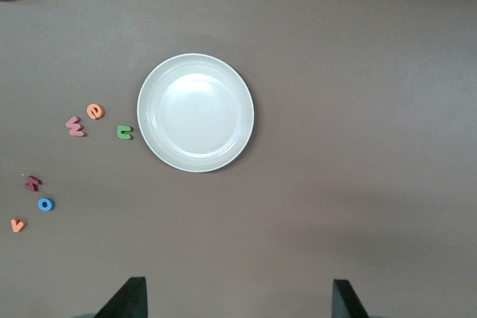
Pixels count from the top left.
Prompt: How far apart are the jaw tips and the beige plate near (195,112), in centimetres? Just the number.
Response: 43.6

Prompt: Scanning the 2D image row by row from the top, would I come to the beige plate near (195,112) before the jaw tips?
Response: yes

